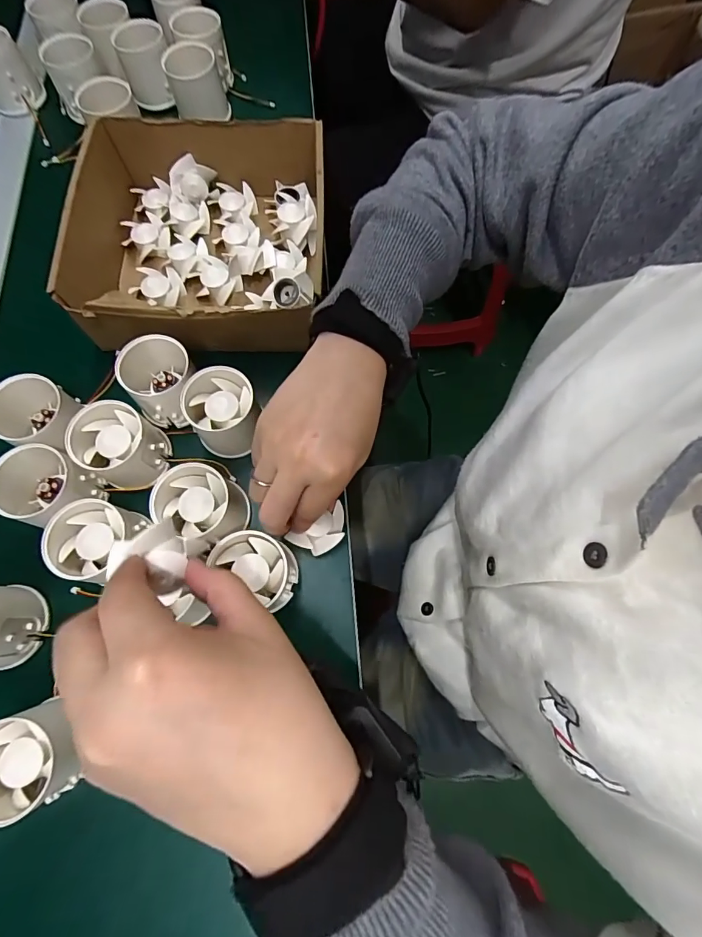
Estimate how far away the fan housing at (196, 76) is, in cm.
44.7
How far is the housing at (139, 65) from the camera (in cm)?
44.9
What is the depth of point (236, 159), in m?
0.333
